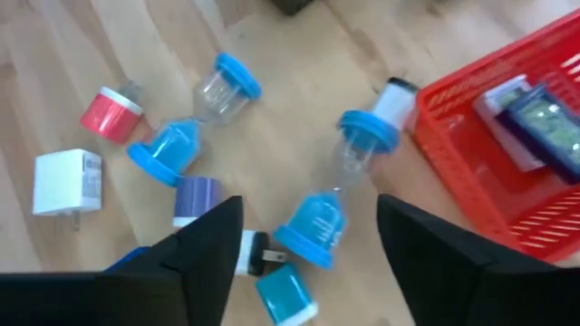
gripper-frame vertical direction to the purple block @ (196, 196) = down
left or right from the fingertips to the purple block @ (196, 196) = left
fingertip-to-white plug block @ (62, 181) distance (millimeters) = 205
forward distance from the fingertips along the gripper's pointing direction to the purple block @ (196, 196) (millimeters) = 84
